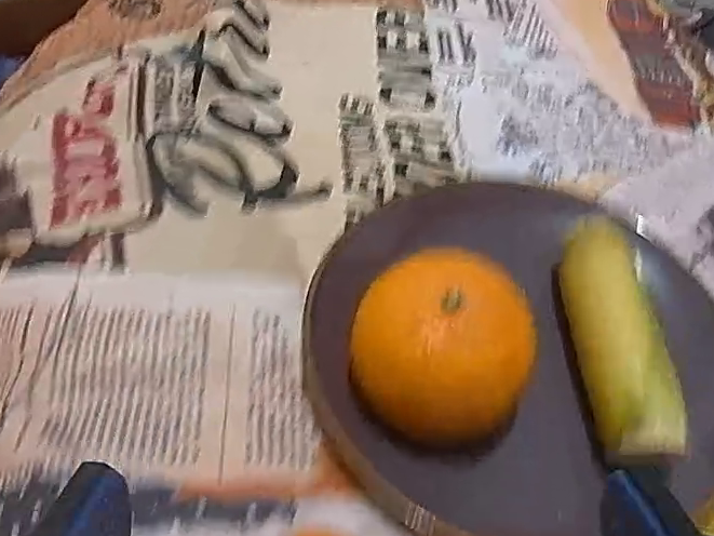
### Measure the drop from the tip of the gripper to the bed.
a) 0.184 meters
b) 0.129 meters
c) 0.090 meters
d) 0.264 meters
c)

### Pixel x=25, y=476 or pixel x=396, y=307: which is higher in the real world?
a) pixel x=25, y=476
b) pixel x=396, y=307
b)

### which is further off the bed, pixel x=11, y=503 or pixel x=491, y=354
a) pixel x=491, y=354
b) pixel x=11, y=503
a)

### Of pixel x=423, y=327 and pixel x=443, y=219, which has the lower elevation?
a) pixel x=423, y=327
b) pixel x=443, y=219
b)

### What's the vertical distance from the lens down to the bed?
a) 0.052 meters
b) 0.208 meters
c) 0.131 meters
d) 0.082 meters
b)

